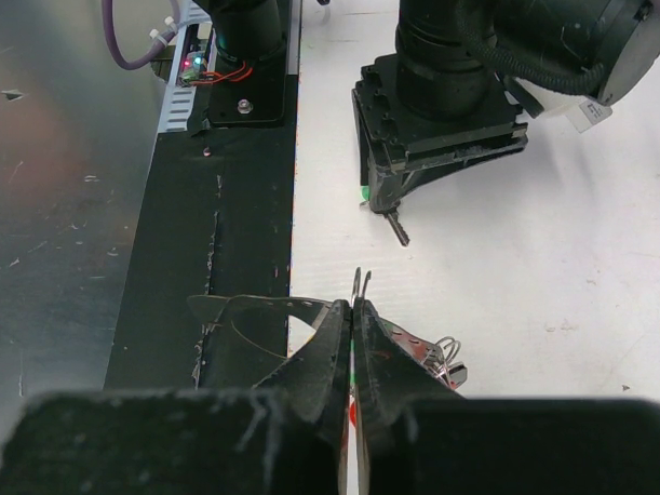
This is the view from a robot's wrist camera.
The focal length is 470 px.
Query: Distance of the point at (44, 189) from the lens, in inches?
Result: 16.3
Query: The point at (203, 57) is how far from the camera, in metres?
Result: 0.470
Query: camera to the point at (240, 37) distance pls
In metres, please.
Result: 0.434
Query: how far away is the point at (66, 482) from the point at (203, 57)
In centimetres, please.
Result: 49.5
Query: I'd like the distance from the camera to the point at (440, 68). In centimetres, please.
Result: 24.2
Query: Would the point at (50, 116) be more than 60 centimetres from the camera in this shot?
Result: No.
